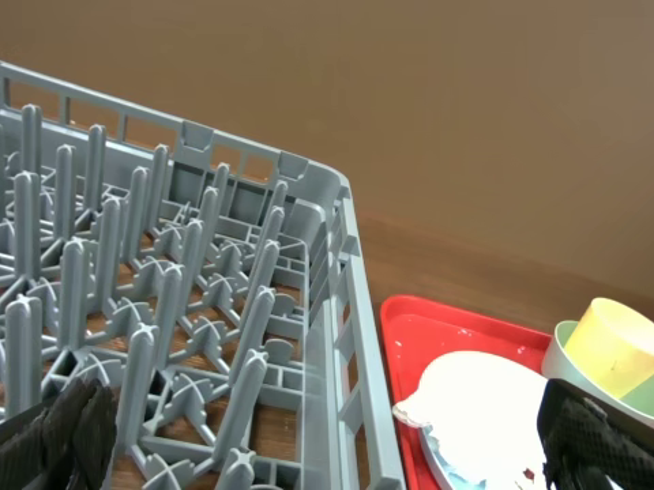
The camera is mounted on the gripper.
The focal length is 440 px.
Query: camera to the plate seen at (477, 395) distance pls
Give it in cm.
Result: I'd estimate 36.3 centimeters.
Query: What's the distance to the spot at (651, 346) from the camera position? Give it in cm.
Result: The camera is 36.9 centimeters from the spot at (651, 346).
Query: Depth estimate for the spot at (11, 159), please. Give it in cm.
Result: It's about 38.8 centimeters away.
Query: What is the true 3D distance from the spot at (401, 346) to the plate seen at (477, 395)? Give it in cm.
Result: It's about 7.6 centimeters.
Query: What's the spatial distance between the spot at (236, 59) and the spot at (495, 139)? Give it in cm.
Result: It comes to 35.0 centimeters.
